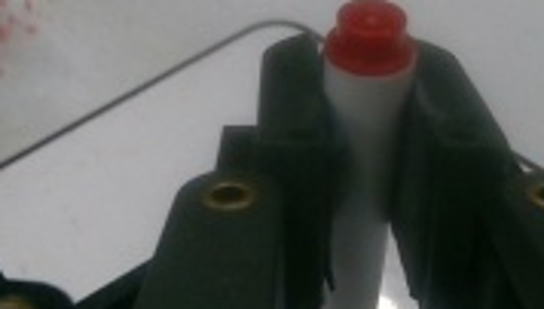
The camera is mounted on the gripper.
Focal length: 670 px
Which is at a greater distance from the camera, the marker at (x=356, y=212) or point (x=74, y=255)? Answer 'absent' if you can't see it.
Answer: Point (x=74, y=255).
